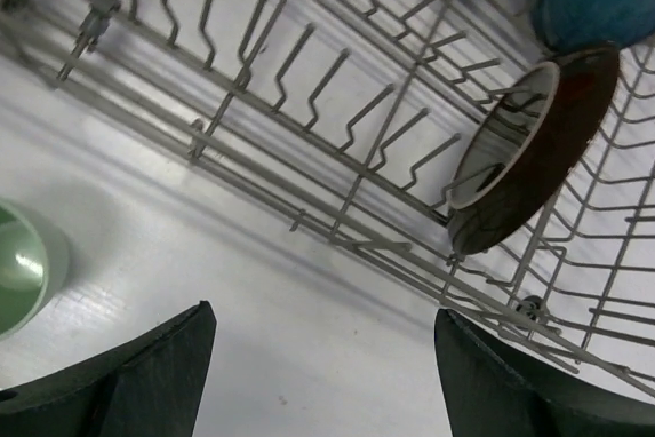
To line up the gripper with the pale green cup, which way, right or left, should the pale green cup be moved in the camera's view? Right
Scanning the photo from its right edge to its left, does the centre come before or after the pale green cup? Before
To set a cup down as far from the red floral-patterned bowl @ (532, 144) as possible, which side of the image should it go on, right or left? Left
